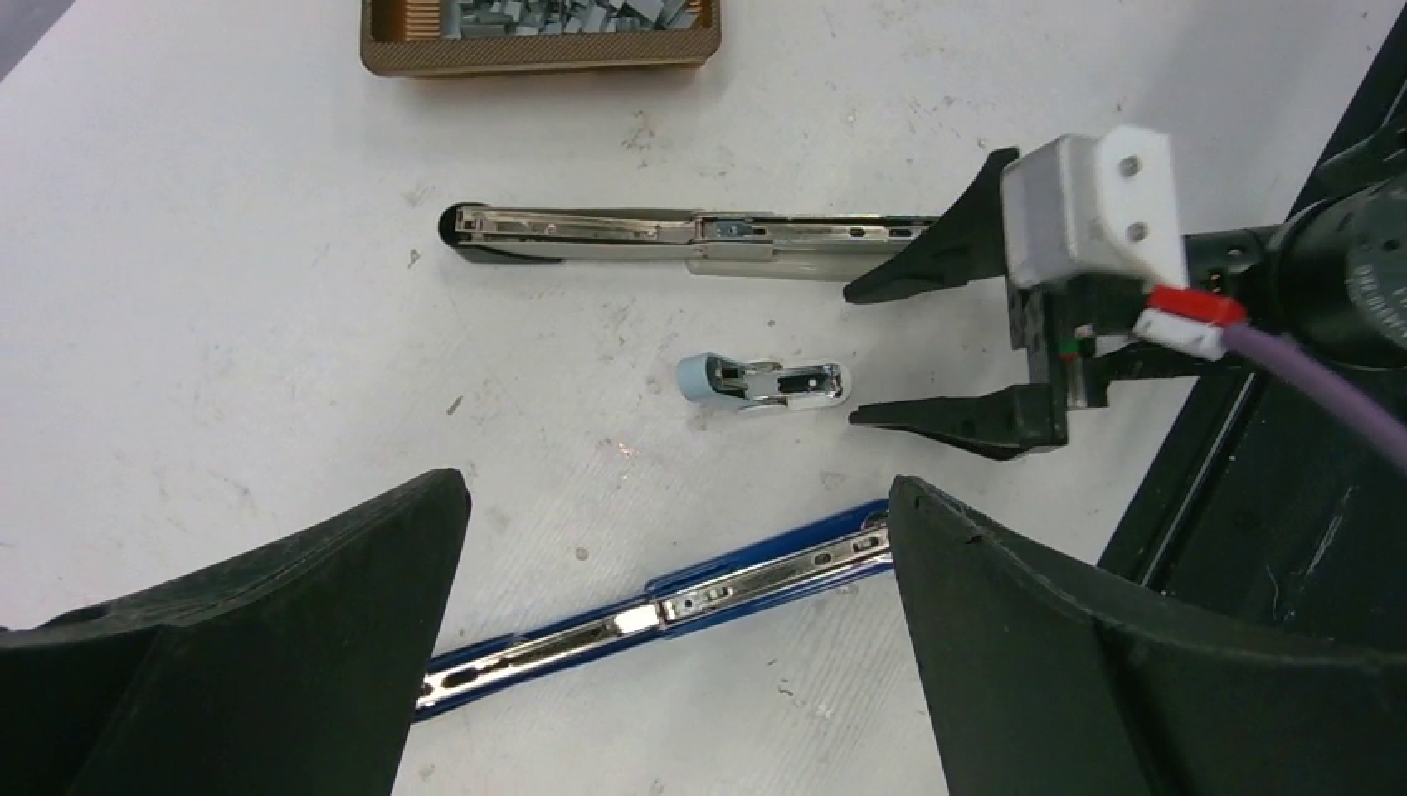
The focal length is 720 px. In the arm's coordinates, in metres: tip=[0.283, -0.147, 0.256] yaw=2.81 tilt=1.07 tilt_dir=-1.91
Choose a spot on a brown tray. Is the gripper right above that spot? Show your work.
Brown tray: at (407, 50)
Spot straight below the gripper: (685, 521)
Gap right in the image ≈ -0.155 m
Gap up in the image ≈ 0.249 m
Image right, in the arm's axes = (cos(yaw), sin(yaw)) = (cos(2.81), sin(2.81)) = (-0.946, 0.326)
Image up, in the arm's axes = (-sin(yaw), cos(yaw)) = (-0.326, -0.946)
Move = gap right × image right + gap up × image up = -0.155 × (-0.946, 0.326) + 0.249 × (-0.326, -0.946) = (0.065, -0.286) m
Goal = tip + move = (0.283, -0.147) + (0.065, -0.286) = (0.348, -0.433) m
Distance to move = √(0.065² + (-0.286)²) = 0.293 m
Lined up (within 0.02 m)? 0.293 ≥ 0.02, so no
